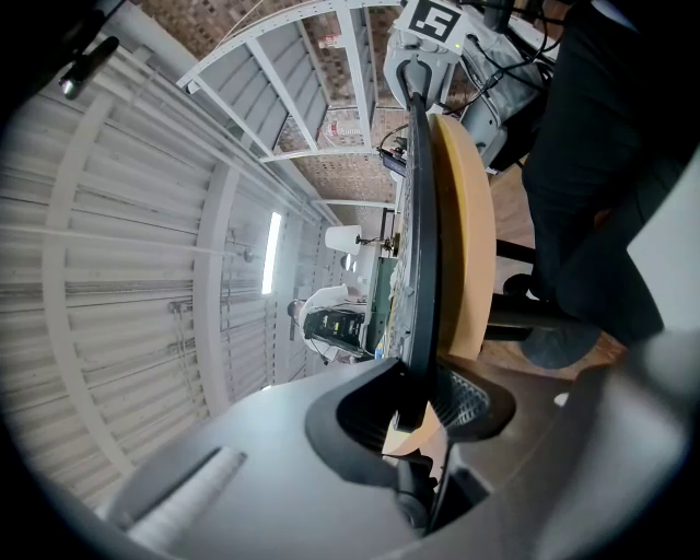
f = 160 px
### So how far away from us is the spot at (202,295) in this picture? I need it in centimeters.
159.5 centimeters

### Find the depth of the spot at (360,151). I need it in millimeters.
1103 millimeters

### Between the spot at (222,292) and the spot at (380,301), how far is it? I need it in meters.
2.474 meters

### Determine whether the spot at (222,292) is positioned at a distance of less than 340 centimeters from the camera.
Yep

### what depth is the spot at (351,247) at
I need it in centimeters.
86.8 centimeters

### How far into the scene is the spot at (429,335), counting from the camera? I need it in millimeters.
77 millimeters

